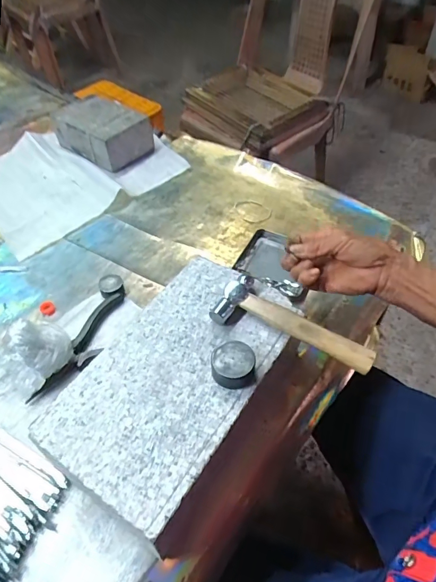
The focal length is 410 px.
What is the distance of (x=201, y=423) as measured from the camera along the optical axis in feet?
1.101

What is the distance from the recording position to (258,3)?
6.065ft

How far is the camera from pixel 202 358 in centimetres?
37.7

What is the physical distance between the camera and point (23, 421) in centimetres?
42.3

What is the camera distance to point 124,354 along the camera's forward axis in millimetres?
383

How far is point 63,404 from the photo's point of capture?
35.0 cm

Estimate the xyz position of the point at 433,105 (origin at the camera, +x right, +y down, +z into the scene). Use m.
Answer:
(1.072, -0.924, 2.027)

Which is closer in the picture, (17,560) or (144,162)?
(17,560)

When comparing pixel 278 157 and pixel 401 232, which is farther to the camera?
pixel 278 157

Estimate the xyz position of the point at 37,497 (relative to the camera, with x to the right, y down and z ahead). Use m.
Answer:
(-0.162, 0.185, 0.366)

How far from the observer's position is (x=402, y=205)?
59.92 inches

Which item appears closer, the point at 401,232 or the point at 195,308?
the point at 195,308

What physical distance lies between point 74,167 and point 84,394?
1.704 feet

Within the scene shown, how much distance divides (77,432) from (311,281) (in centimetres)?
27.1

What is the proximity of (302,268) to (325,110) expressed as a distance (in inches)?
37.03

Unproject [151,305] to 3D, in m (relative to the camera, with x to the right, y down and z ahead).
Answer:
(-0.069, 0.015, 0.422)

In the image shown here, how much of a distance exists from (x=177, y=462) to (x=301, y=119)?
107.1cm

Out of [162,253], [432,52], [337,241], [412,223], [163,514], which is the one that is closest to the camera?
[163,514]

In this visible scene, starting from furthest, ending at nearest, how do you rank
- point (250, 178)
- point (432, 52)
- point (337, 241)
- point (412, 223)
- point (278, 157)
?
1. point (432, 52)
2. point (412, 223)
3. point (278, 157)
4. point (250, 178)
5. point (337, 241)

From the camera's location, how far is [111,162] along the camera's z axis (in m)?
0.723

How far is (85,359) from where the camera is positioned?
0.459m

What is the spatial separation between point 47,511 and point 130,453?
11.4cm

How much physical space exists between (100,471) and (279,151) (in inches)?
41.25
